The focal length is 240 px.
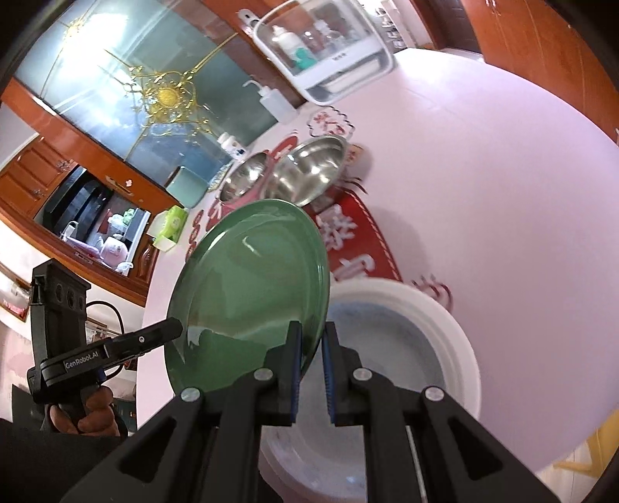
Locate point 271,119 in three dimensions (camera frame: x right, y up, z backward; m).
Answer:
(-0.126, 0.475, -0.652)

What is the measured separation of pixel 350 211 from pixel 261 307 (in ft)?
0.620

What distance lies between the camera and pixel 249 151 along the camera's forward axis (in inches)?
24.81

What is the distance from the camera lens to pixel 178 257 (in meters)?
0.605

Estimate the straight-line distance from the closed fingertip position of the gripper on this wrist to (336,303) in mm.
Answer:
95

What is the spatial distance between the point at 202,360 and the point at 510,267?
28.1cm

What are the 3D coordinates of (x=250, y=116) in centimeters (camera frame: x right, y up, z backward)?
(-19.1, 48.4, -63.3)

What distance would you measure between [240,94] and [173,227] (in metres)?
0.476

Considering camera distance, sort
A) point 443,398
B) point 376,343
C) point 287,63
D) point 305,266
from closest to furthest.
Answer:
point 443,398, point 305,266, point 376,343, point 287,63

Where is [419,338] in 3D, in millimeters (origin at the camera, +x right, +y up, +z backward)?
(86, -57, -168)

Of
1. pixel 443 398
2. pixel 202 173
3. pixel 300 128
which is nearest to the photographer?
pixel 443 398

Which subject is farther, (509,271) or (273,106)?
(273,106)

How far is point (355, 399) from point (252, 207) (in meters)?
0.158

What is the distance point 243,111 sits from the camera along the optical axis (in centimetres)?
61.5

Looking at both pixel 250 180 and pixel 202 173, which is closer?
pixel 250 180

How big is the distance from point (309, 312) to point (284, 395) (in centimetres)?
5.6

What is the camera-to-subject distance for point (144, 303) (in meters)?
1.246

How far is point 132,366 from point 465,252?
5.661 ft

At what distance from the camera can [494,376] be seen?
129mm

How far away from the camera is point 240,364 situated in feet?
0.504

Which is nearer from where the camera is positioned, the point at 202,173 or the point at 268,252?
the point at 268,252

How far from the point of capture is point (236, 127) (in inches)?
25.69

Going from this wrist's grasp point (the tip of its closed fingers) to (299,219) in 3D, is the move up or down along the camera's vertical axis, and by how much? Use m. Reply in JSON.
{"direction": "up", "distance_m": 0.067}

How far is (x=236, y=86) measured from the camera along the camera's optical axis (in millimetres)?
544

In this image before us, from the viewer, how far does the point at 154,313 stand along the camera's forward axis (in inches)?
21.99

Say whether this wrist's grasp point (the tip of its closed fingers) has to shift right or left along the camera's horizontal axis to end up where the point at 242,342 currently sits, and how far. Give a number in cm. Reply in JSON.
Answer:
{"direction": "left", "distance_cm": 5.0}

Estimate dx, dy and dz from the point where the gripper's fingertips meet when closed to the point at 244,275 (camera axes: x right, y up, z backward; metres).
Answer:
(-0.050, 0.030, -0.044)
